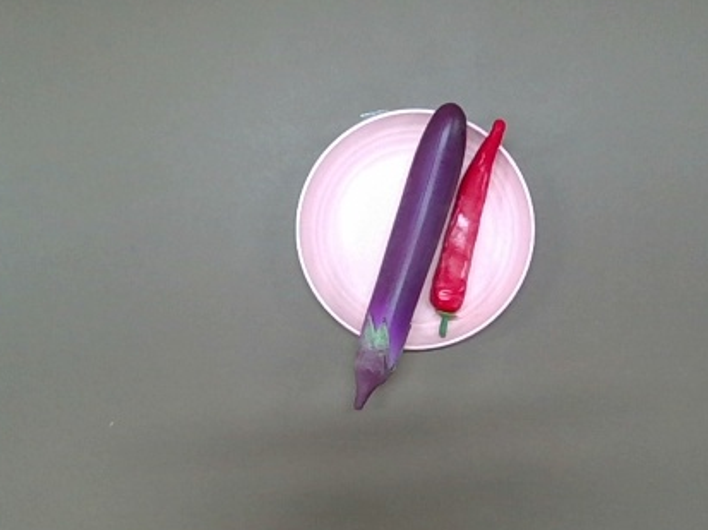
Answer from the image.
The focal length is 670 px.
Question: How far apart, point to point, are the surface at 179,31 and the surface at 669,184 in centimeters?
Answer: 44.3

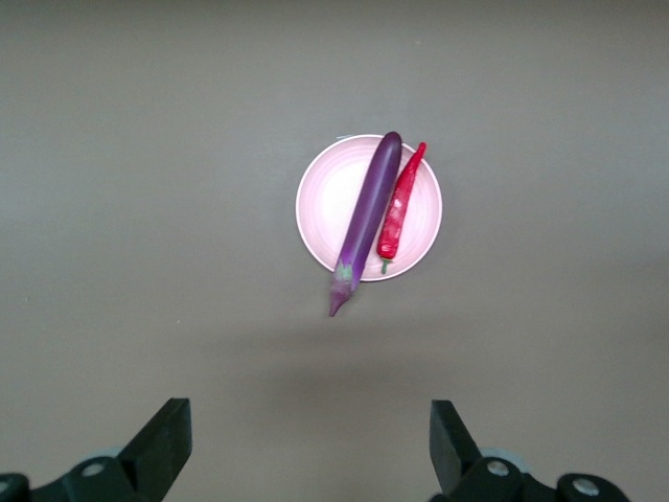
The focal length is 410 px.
Question: How far apart, point to point, are the surface at 446,210 and the surface at 268,245 in centimeters?
Answer: 26.0

